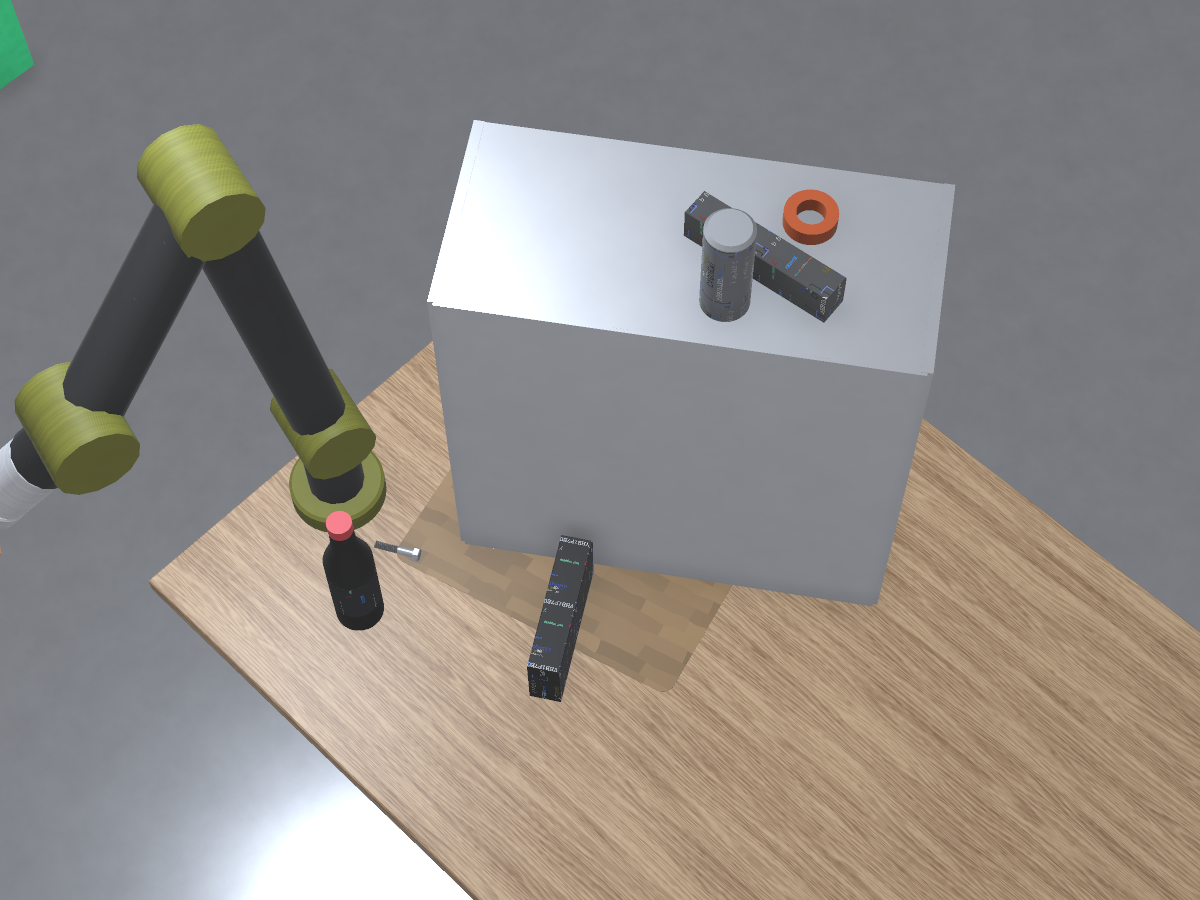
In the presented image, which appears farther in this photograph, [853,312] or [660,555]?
[660,555]

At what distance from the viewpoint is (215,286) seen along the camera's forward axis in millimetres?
2233

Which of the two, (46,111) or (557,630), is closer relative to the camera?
(557,630)

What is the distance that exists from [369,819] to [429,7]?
66.78 inches

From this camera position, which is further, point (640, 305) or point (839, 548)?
point (839, 548)

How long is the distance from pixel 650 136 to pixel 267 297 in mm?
1950

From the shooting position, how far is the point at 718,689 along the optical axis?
2598 millimetres

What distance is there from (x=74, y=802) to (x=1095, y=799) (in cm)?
171.2

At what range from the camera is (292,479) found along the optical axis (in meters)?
2.71

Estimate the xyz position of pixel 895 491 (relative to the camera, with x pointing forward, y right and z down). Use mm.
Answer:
(2392, 331, 46)

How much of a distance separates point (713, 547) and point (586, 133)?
1693 millimetres

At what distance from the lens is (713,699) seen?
259.2 cm

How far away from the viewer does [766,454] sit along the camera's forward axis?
2.37 meters

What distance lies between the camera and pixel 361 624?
103.38 inches

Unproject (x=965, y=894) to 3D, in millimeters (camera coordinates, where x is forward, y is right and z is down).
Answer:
(2470, 422, 513)

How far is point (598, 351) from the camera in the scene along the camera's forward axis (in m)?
2.25

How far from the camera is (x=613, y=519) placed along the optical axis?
101.17 inches
